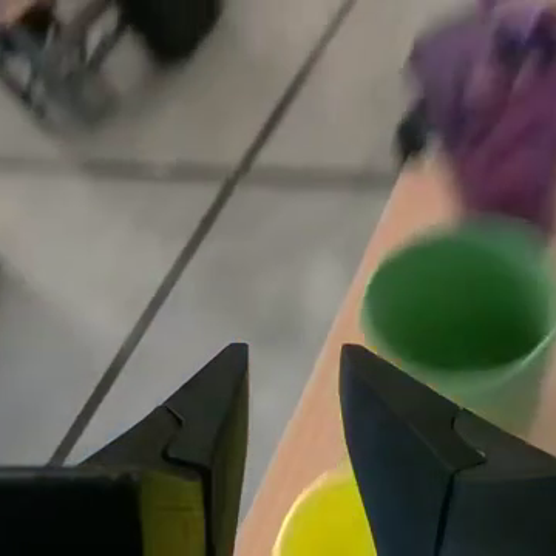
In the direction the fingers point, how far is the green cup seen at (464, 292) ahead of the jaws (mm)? 146 millimetres
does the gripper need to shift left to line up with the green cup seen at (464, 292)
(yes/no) no
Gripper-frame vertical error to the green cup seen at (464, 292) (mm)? 38 millimetres down
